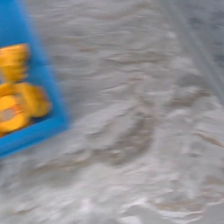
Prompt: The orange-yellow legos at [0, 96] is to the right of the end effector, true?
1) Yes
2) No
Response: 2)

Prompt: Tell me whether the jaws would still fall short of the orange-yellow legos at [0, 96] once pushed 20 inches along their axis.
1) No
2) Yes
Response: 1)

